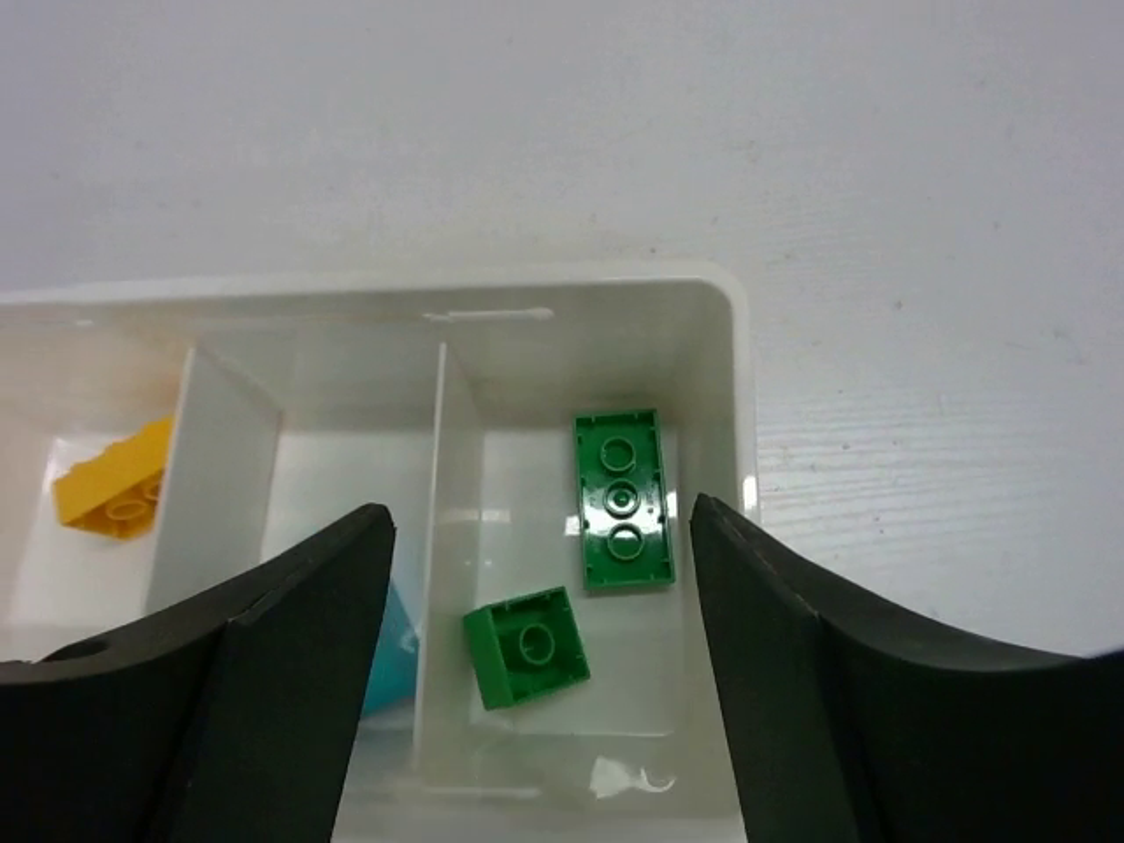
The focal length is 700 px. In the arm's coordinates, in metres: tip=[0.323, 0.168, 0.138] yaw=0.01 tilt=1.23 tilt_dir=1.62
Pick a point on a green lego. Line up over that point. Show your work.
Green lego: pixel (524, 641)
Spot straight below the gripper: (587, 581)
Offset right in the picture ≈ -0.020 m
Offset up in the picture ≈ -0.021 m
Picture right, in the arm's axes = (cos(yaw), sin(yaw)) = (cos(0.01), sin(0.01)) = (1.000, 0.010)
Picture up, in the arm's axes = (-sin(yaw), cos(yaw)) = (-0.010, 1.000)
Move = offset right × picture right + offset up × picture up = -0.020 × (1.000, 0.010) + (-0.021) × (-0.010, 1.000) = (-0.020, -0.021) m
Target = tip + move = (0.323, 0.168) + (-0.020, -0.021) = (0.303, 0.147) m
Length of the move = √((-0.020)² + (-0.021)²) = 0.029 m
Lined up before the move (within 0.02 m)? 0.029 ≥ 0.02, so no
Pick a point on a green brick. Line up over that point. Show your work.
Green brick: pixel (626, 543)
Spot straight below the gripper: (587, 581)
Offset right in the picture ≈ 0.014 m
Offset up in the picture ≈ 0.013 m
Picture right, in the arm's axes = (cos(yaw), sin(yaw)) = (cos(0.01), sin(0.01)) = (1.000, 0.010)
Picture up, in the arm's axes = (-sin(yaw), cos(yaw)) = (-0.010, 1.000)
Move = offset right × picture right + offset up × picture up = 0.014 × (1.000, 0.010) + 0.013 × (-0.010, 1.000) = (0.014, 0.013) m
Target = tip + move = (0.323, 0.168) + (0.014, 0.013) = (0.337, 0.181) m
Length of the move = √(0.014² + 0.013²) = 0.019 m
Lined up before the move (within 0.02 m)? 0.019 < 0.02, so yes
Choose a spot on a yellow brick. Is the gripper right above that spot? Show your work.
Yellow brick: pixel (108, 496)
Spot straight below the gripper: (587, 581)
Offset right in the picture ≈ -0.173 m
Offset up in the picture ≈ 0.031 m
Picture right, in the arm's axes = (cos(yaw), sin(yaw)) = (cos(0.01), sin(0.01)) = (1.000, 0.010)
Picture up, in the arm's axes = (-sin(yaw), cos(yaw)) = (-0.010, 1.000)
Move = offset right × picture right + offset up × picture up = -0.173 × (1.000, 0.010) + 0.031 × (-0.010, 1.000) = (-0.173, 0.029) m
Target = tip + move = (0.323, 0.168) + (-0.173, 0.029) = (0.150, 0.197) m
Length of the move = √((-0.173)² + 0.029²) = 0.175 m
Lined up (within 0.02 m)? 0.175 ≥ 0.02, so no
